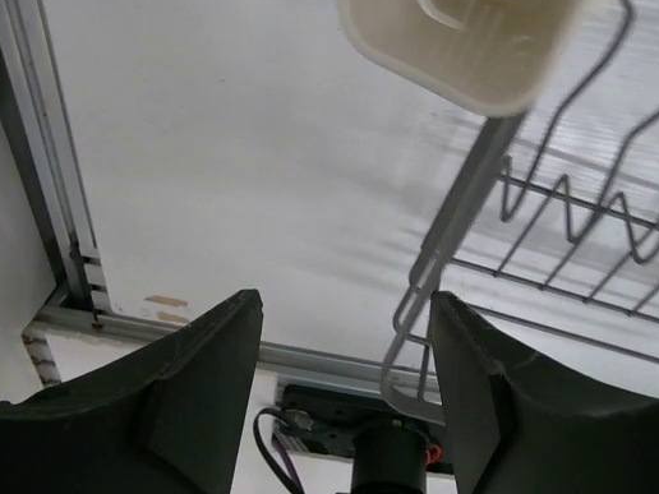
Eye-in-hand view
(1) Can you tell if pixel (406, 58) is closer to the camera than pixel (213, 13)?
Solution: yes
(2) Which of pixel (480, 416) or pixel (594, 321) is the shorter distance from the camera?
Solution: pixel (480, 416)
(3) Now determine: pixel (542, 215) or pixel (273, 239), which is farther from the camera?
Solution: pixel (273, 239)
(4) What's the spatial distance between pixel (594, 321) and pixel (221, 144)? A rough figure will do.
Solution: 0.26 meters
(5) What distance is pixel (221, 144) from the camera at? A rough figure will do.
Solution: 0.28 meters
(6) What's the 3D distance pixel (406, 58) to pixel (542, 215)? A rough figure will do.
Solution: 0.20 meters
